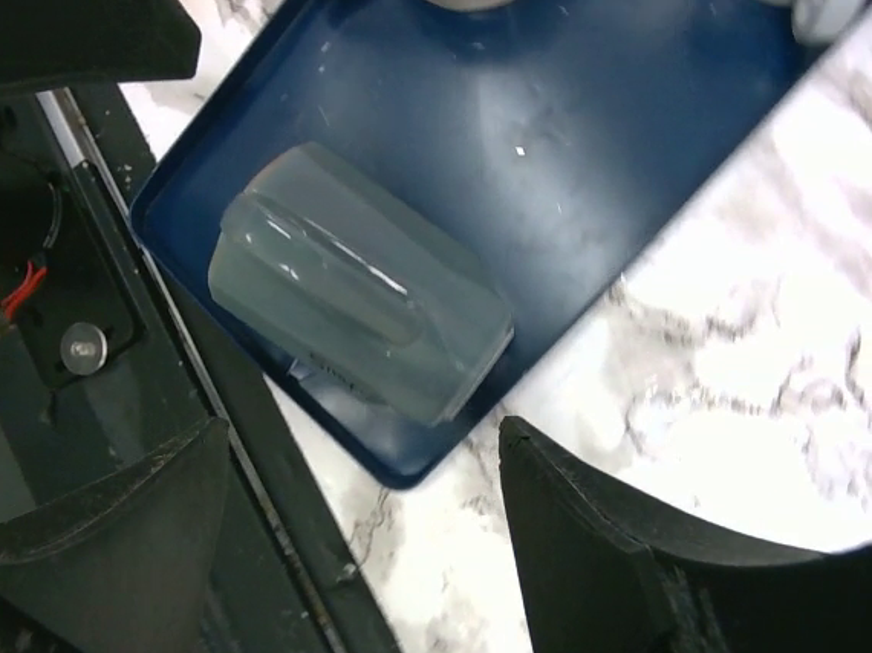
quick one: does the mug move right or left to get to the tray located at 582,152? Right
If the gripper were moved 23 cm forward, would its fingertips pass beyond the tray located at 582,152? Yep
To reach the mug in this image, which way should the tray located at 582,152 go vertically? Down
